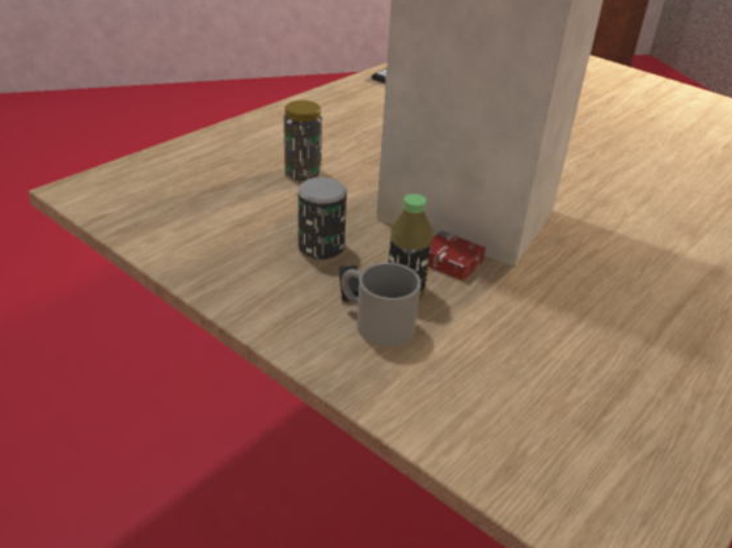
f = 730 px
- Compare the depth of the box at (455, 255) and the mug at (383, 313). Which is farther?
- the box
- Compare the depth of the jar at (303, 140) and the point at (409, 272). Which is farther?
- the jar at (303, 140)
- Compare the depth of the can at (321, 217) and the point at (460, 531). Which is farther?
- the point at (460, 531)
